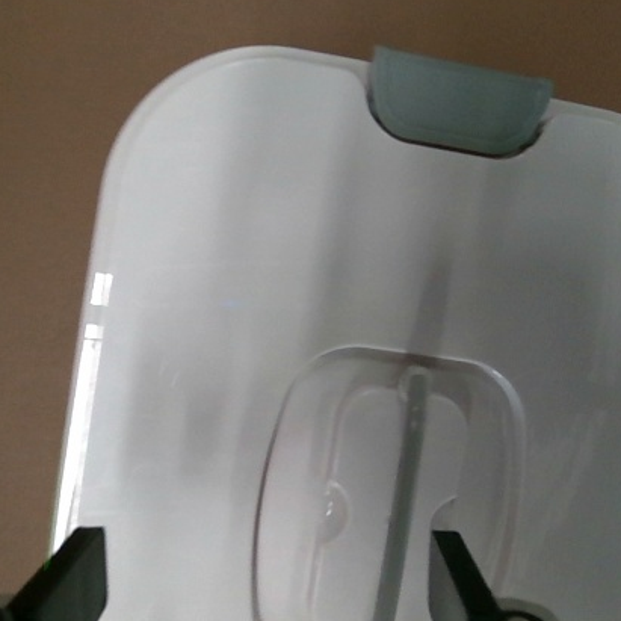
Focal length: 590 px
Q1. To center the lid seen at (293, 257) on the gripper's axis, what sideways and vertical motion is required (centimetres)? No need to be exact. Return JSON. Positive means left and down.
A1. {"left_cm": -1, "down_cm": -8}

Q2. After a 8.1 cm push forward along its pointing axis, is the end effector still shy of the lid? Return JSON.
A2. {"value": false}

